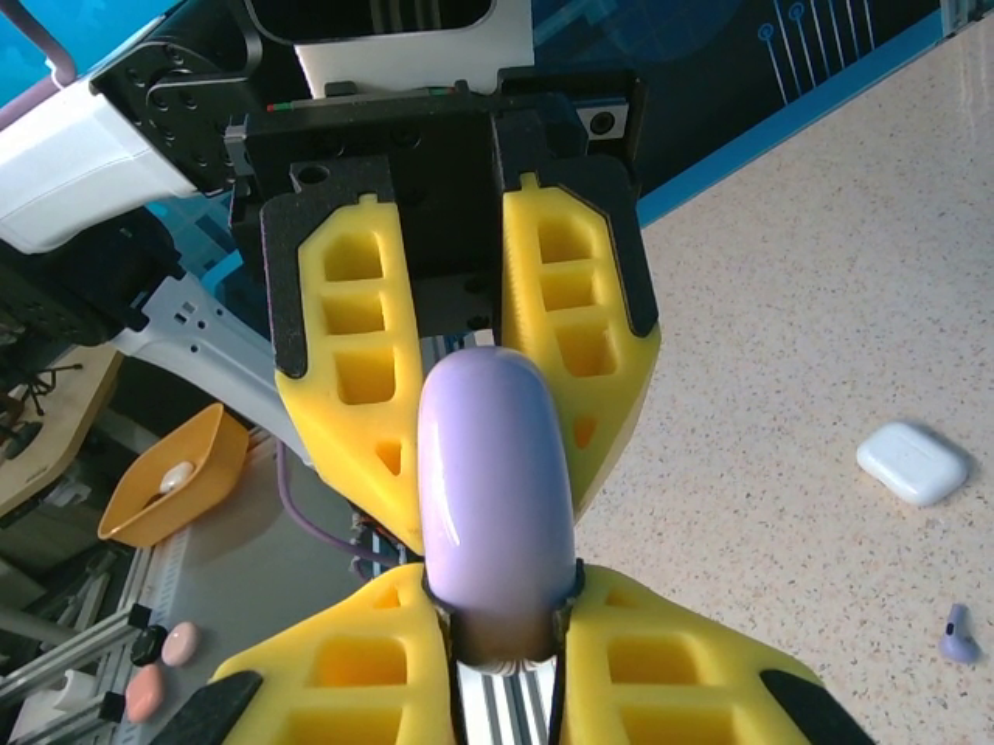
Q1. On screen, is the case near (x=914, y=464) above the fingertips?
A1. Yes

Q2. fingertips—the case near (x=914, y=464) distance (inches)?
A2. About 16.0 in

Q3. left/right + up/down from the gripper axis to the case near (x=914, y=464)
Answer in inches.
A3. 10.6 in right / 6.1 in down

